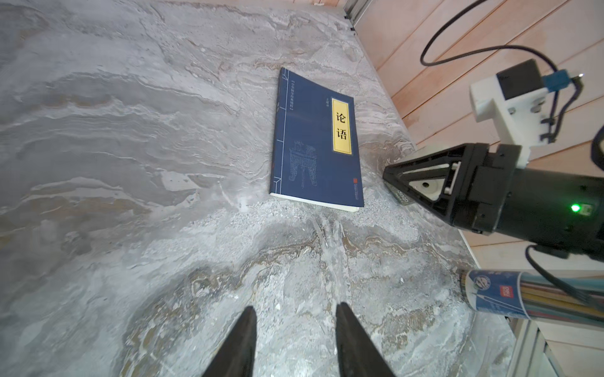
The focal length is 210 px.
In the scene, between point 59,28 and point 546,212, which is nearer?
point 546,212

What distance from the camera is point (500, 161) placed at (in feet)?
0.532

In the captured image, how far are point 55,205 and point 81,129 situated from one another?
0.066m

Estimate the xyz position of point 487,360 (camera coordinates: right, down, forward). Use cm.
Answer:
(31.2, 25.6, 34.3)

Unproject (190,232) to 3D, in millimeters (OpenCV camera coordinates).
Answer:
(-103, 36, 206)

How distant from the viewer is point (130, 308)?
17.2cm

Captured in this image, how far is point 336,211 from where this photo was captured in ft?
0.954

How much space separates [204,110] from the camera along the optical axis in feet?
0.806

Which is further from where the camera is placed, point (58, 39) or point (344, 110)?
point (344, 110)

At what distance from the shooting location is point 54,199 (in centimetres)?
17.0

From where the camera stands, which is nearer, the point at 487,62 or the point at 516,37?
the point at 516,37

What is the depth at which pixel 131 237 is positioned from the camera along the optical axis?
0.185 m

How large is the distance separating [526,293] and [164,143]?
0.498m

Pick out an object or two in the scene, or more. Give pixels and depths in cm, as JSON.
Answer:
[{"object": "book", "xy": [314, 143], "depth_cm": 29.0}]

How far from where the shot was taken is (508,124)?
179 mm

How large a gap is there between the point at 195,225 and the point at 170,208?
2.7 cm

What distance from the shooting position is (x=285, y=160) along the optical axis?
263 mm

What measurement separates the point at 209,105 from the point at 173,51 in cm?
7.2
